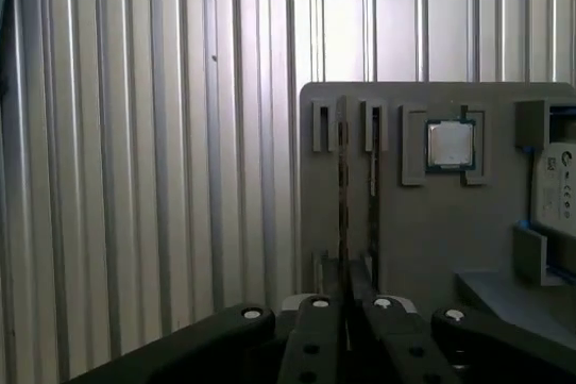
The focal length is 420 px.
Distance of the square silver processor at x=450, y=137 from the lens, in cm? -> It's roughly 29.6 centimeters from the lens.
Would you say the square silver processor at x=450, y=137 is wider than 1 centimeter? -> yep
